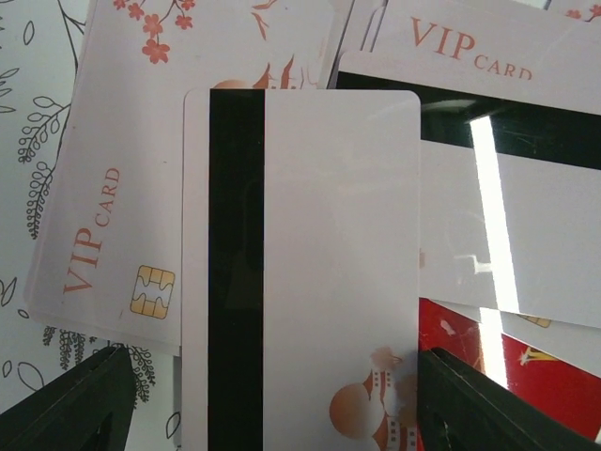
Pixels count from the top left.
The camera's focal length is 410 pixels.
Q1. What distance is pixel (x=459, y=302) from the camera at? (in millimeters) Leave out the unit.
A1. 99

Q2. Can you tell how far pixel (x=2, y=56) is from the camera? (in millimeters) Leave out the unit.
A2. 92

Q3. Estimate depth: pixel (x=53, y=334). (in millimeters) Leave out the unit.
A3. 94

Q4. Based on this photo, what's the distance between pixel (x=547, y=94) and pixel (x=2, y=56)? (in millimeters) Leave out the unit.
A4. 131

Q5. Tell me the distance between pixel (x=459, y=302) and pixel (x=53, y=334). (in millimeters) Leave out the unit.
A5. 98

